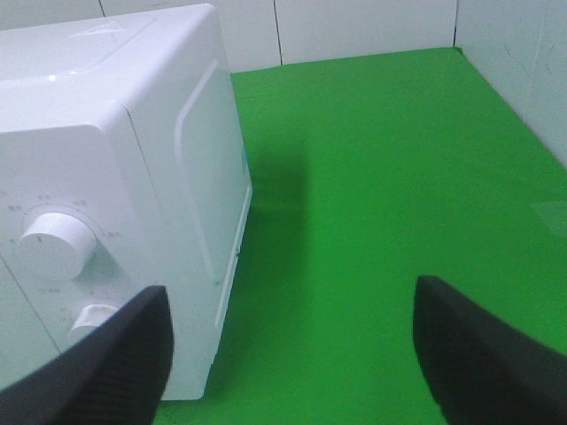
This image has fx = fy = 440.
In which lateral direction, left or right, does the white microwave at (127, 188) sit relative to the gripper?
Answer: left
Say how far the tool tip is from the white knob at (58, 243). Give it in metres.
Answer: ~0.171 metres
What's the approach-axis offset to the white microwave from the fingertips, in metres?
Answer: ~0.126 metres
